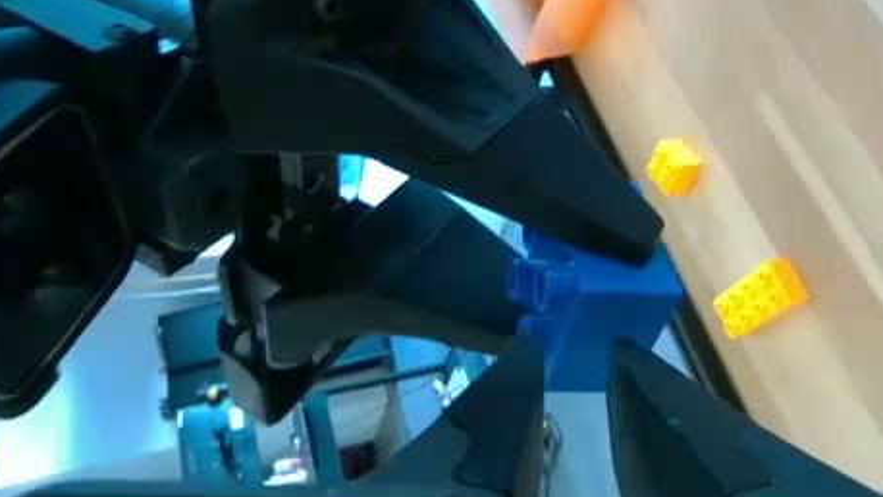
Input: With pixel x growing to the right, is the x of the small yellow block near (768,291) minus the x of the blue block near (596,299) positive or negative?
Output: positive
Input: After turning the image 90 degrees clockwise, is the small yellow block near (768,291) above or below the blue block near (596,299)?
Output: below
